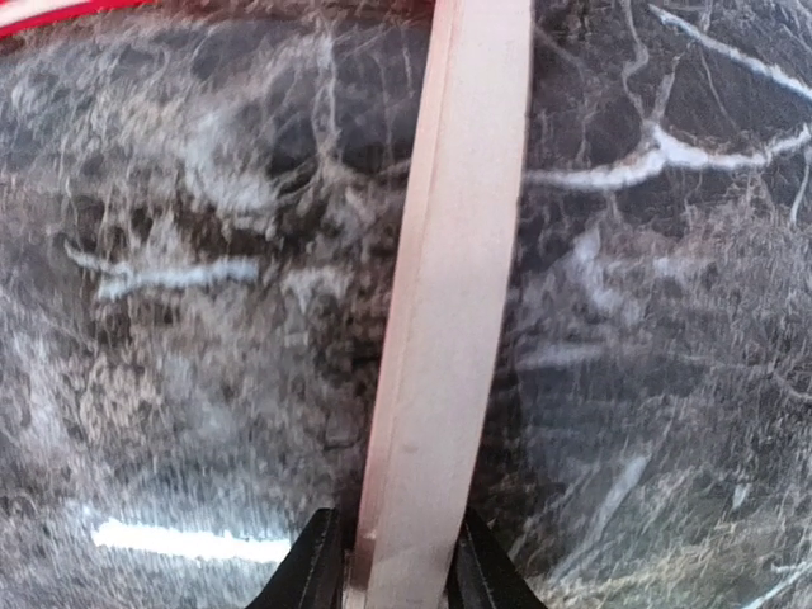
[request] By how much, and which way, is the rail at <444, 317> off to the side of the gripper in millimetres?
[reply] right by 8 millimeters
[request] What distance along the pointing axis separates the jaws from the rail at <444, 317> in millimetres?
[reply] approximately 6 millimeters
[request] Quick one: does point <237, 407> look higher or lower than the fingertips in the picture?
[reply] higher
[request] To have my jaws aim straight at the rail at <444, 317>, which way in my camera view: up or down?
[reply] up
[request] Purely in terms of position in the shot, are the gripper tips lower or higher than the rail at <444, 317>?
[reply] lower
